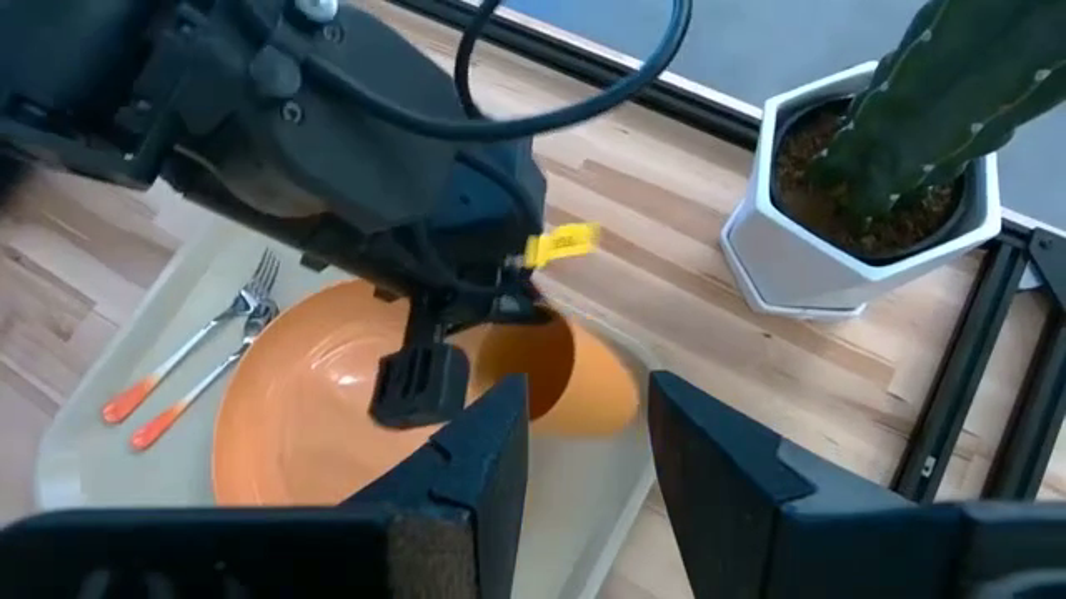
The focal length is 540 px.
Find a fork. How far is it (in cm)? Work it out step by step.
Position in the image: (254, 293)
Edges: (112, 423), (279, 261)
Span in the image = √((279 − 112)² + (423 − 261)²) = 233 px
Real span ≈ 19.6 cm
Depth = focal length × real span ÷ span in the image = 540 × 19.6 ÷ 233 = 45.4 cm
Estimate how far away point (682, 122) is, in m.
0.488
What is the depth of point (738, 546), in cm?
6.9
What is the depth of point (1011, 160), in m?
0.438
